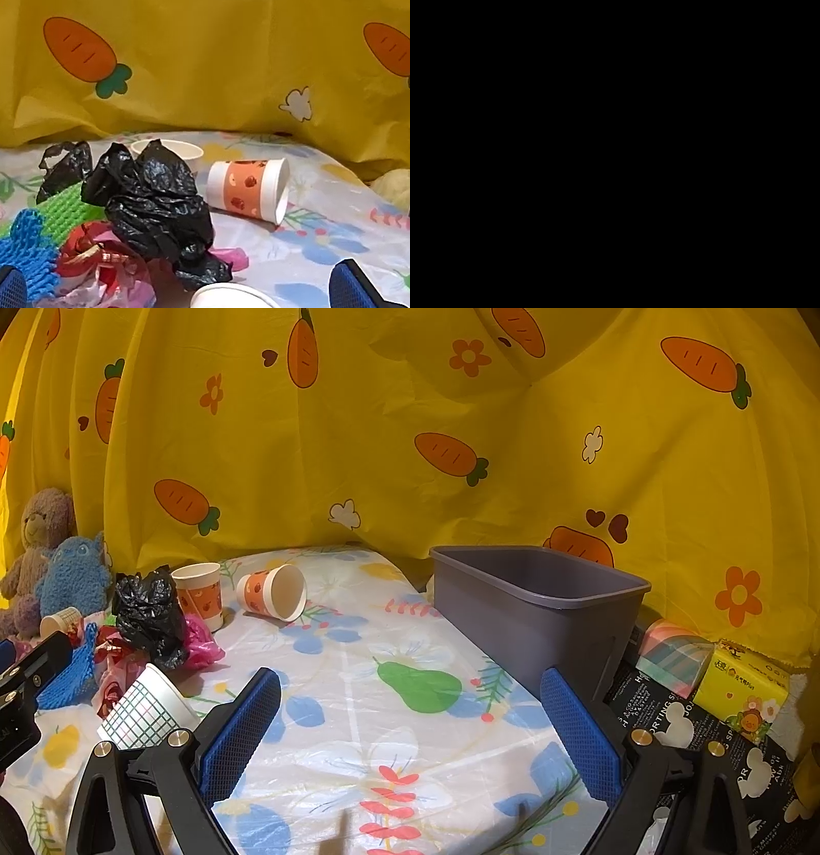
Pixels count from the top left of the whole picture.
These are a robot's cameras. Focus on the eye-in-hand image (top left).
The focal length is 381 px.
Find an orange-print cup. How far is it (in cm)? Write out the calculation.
Pixel: (249, 188)
Opposite edges: (244, 217), (249, 160)
Span in the image = sqrt((249 - 244)^2 + (217 - 160)^2) = 57 px
Actual span ≈ 6.1 cm
Distance = focal length * actual span / span in the image = 381 * 6.1 / 57 = 40.8 cm
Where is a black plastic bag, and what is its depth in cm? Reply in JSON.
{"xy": [155, 204], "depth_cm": 25.1}
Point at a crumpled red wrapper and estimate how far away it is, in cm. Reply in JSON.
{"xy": [99, 303], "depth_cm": 21.3}
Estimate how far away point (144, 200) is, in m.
0.25
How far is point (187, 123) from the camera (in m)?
0.61
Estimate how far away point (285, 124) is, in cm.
59.6
